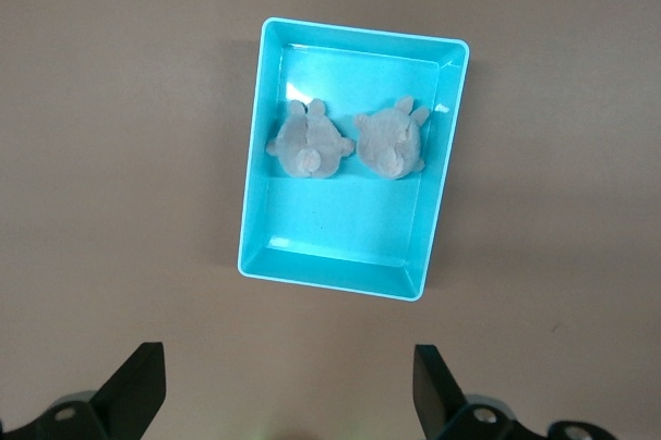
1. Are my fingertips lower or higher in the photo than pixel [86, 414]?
Higher
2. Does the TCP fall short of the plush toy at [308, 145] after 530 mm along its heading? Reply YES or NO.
NO
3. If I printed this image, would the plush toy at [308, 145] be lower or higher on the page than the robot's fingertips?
Higher
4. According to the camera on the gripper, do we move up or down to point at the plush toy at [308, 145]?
Up
